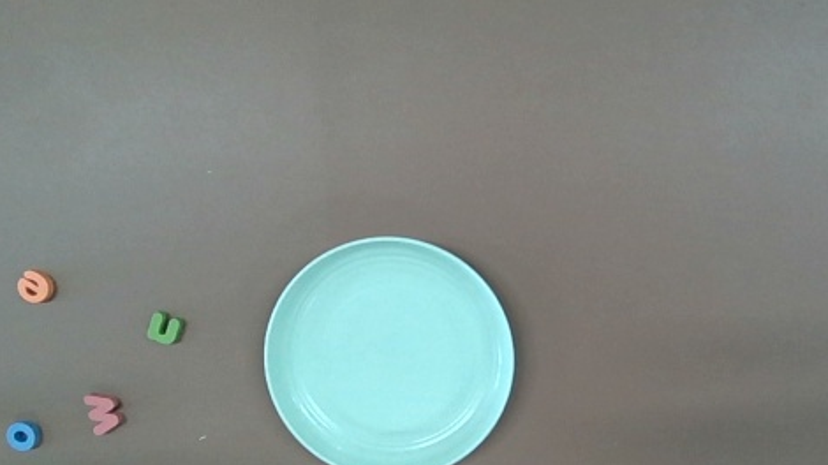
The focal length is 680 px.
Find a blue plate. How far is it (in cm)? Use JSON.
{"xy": [388, 337], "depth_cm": 55.9}
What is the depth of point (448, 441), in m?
0.565
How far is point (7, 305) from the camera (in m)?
0.566
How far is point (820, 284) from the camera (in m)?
0.550
